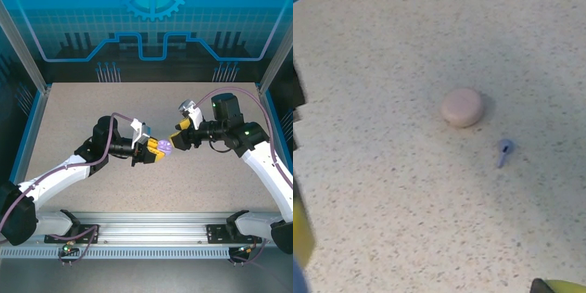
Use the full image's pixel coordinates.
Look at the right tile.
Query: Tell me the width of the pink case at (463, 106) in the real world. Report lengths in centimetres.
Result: Maybe 4.8 centimetres.
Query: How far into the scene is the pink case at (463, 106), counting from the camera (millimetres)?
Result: The camera is 473 millimetres from the pink case at (463, 106).
